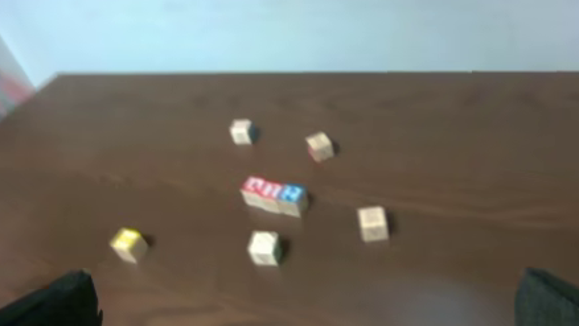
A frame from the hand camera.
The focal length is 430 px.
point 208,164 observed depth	73.6 cm
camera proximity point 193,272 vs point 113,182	Point 193,272
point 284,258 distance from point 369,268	10.9 cm
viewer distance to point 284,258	55.7 cm
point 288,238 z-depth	57.9 cm
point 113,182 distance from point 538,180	66.7 cm
